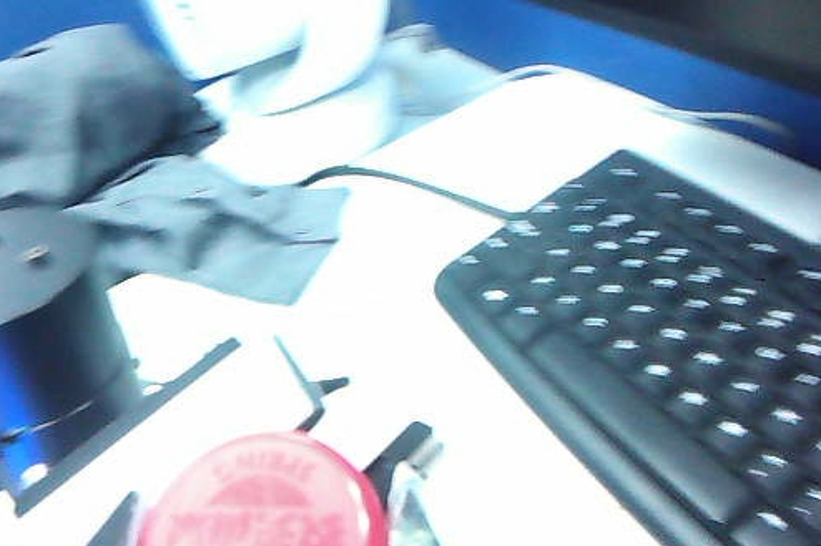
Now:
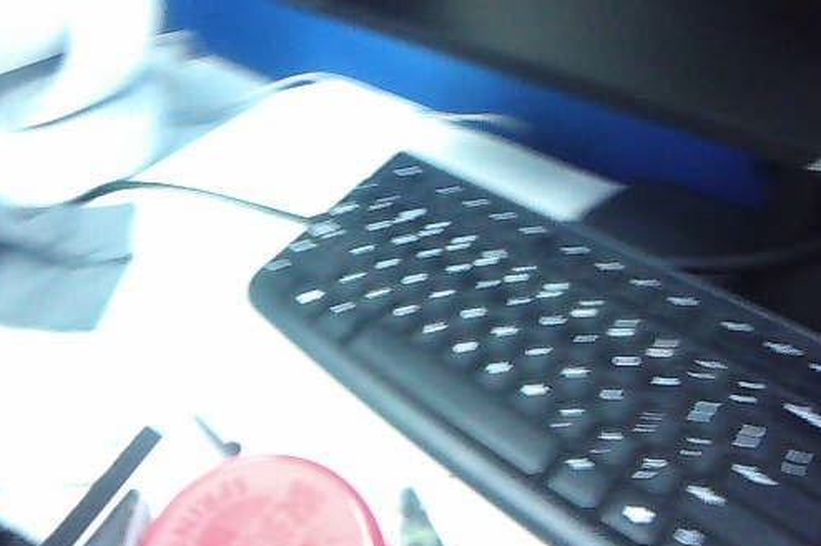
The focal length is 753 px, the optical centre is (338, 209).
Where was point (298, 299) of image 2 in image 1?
[484, 296]
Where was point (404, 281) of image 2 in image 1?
[599, 290]
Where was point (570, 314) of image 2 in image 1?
[794, 348]
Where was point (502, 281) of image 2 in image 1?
[714, 302]
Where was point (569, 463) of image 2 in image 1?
[762, 517]
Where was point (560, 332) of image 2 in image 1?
[778, 368]
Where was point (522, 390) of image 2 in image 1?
[719, 427]
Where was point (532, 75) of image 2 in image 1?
[761, 69]
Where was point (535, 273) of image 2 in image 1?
[754, 297]
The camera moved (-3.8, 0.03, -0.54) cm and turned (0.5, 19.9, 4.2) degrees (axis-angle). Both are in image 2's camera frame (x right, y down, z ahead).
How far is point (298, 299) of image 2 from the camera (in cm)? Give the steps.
Match in image 1: (484, 296)
Lens distortion: small
Without the rotation = (484, 296) rotated by (-0.5, -19.9, -4.2) degrees = (226, 301)
Shift in x = 226 − 298 = -72 px
Pixels from centre = 226 − 338 = -112 px
Depth = (focal length × move right − pixels from centre × move ahead) ÷ shift = (753 × (-3.8) − (-112) × (-0.54)) ÷ (-72) = (-2861.4 − 60.48) ÷ (-72) = -2921.88 ÷ (-72) = 40.6 cm
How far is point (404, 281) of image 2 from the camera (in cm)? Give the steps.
Match in image 1: (599, 290)
Lens distortion: small
Without the rotation = (599, 290) rotated by (-0.5, -19.9, -4.2) degrees = (333, 283)
Shift in x = 333 − 404 = -71 px
Pixels from centre = 333 − 338 = -5 px
Depth = (focal length × move right − pixels from centre × move ahead) ÷ shift = (753 × (-3.8) − (-5) × (-0.54)) ÷ (-71) = (-2861.4 − 2.7) ÷ (-71) = -2864.1 ÷ (-71) = 40.3 cm
